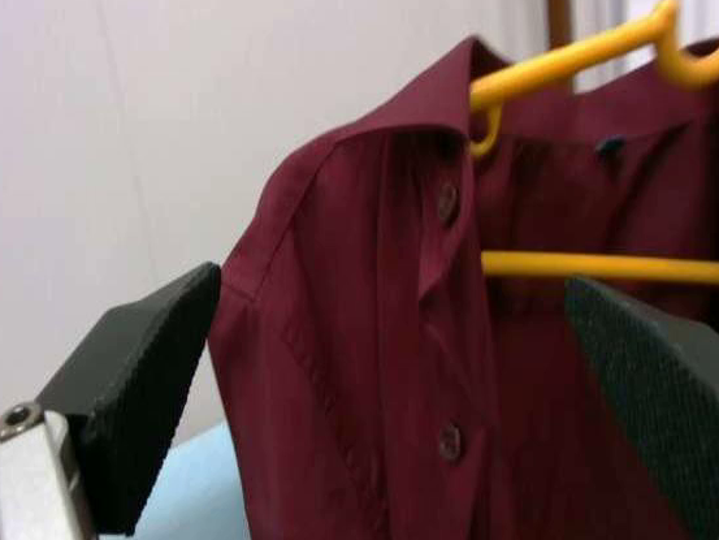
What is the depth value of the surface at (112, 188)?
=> 20.4 in
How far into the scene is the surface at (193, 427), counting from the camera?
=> 23.8 in
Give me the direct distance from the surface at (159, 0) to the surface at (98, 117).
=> 5.4 in
